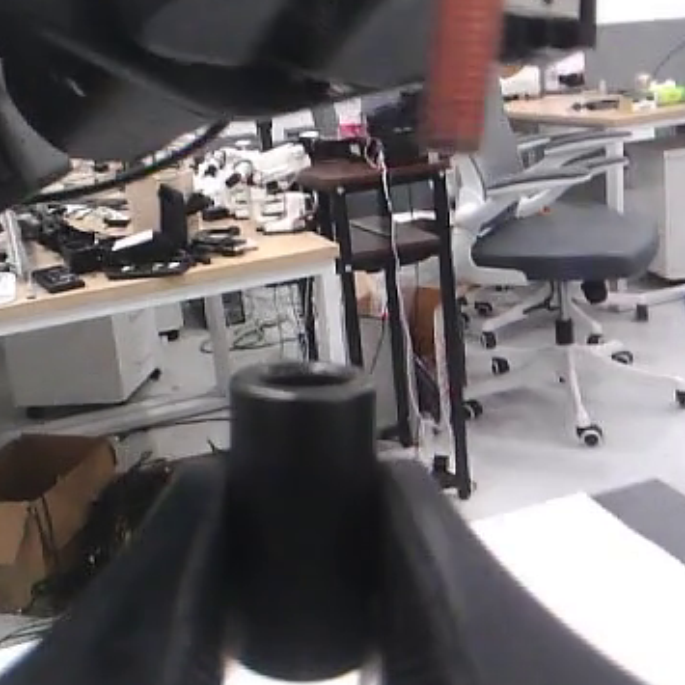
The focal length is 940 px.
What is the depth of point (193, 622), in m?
0.087
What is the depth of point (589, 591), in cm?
68.6
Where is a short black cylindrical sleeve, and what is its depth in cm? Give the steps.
Location: (301, 421)
Opposite edges: (296, 680), (306, 362)
Span in the image = √((306 − 296)² + (680 − 362)²) = 318 px
Actual span ≈ 3.5 cm
Distance = focal length × actual span / span in the image = 940 × 3.5 / 318 = 10.3 cm
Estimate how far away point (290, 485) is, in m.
0.104
